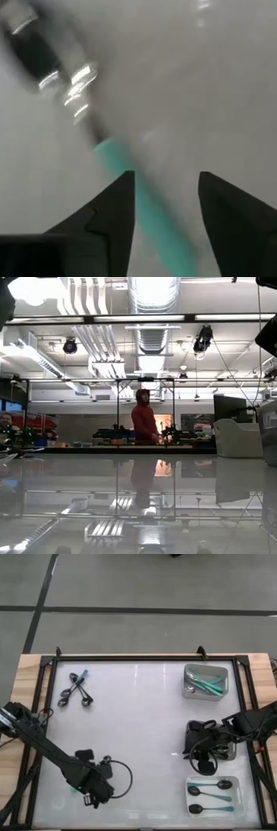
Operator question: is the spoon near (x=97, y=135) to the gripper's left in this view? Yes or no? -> yes
